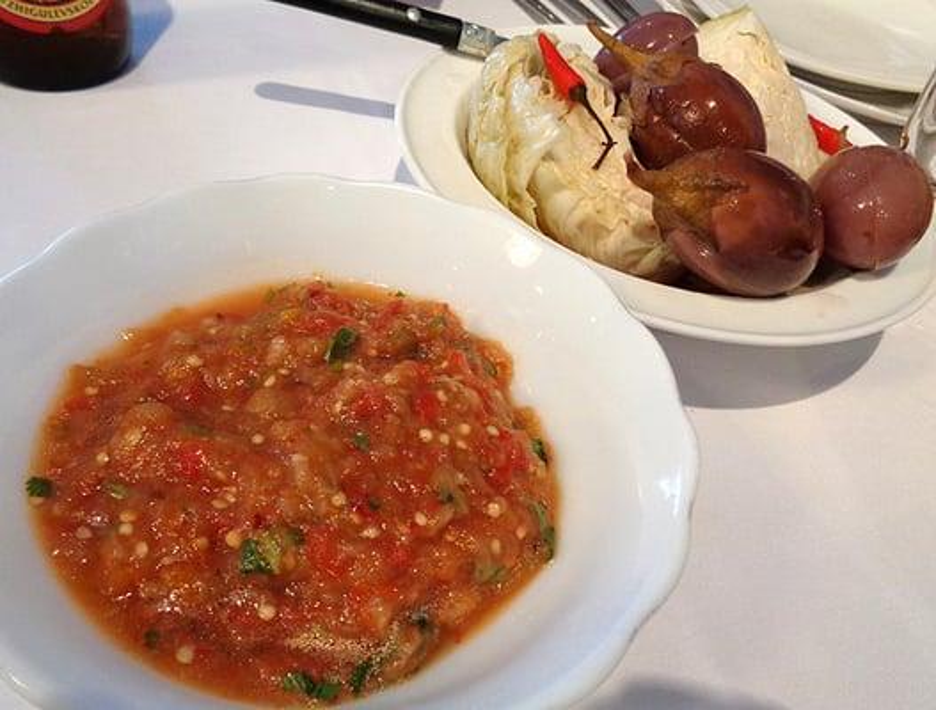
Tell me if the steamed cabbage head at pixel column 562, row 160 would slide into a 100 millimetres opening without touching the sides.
Yes.

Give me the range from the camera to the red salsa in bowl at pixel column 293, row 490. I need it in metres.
0.372 metres.

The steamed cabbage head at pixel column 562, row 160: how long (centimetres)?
9.7 centimetres.

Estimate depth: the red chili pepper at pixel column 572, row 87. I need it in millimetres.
491 millimetres.

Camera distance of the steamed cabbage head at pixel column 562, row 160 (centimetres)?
48.7 centimetres.

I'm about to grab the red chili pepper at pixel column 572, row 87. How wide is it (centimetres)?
1.0 centimetres.

